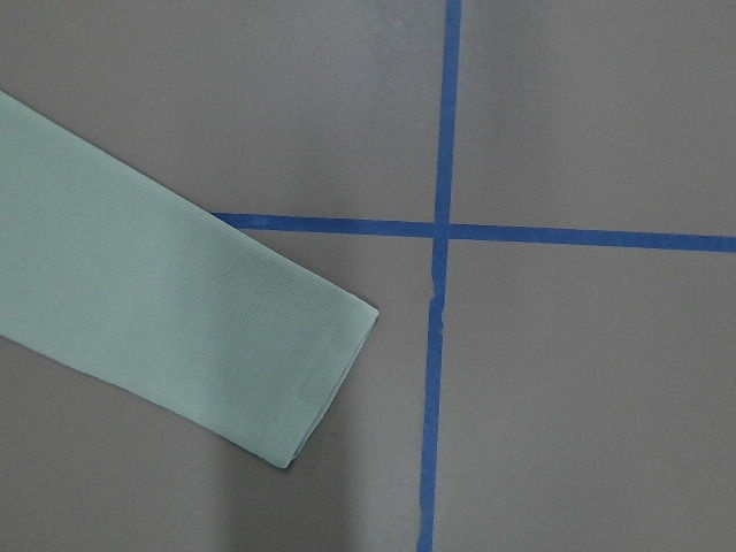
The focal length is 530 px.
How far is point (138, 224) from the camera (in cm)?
36.4
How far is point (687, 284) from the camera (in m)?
0.344
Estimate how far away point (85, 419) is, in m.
0.366
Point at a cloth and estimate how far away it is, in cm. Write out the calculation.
Pixel: (129, 286)
Endpoints: (91, 375), (190, 204)
Size in pixels = sqrt((190 - 91)^2 + (375 - 204)^2) = 198 px
True size: about 13.6 cm
Distance from the camera = focal length * true size / size in pixels = 530 * 13.6 / 198 = 36.4 cm
